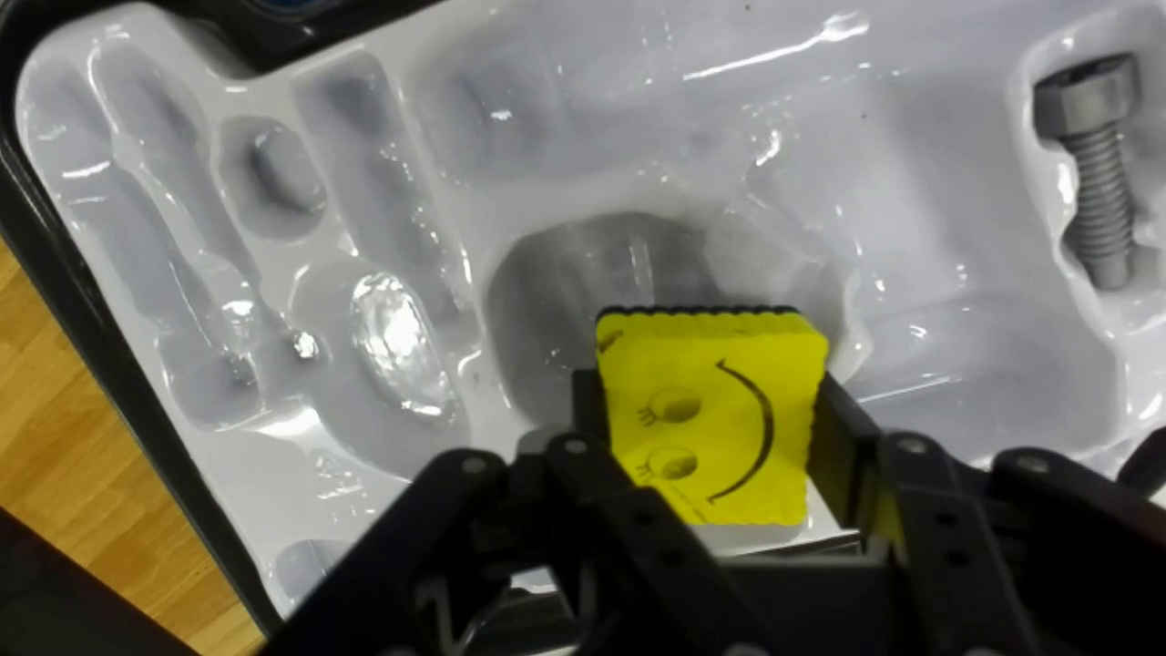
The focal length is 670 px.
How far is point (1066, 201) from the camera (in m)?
0.150
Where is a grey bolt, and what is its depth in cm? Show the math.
Location: (1098, 169)
Edges: (1087, 61), (1087, 272)
Apparent span = 272 - 61 = 211 px
Actual span ≈ 4.8 cm
Depth = focal length * actual span / apparent span = 670 * 4.8 / 211 = 15.2 cm
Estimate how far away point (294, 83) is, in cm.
14.8
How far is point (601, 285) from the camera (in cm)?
18.2
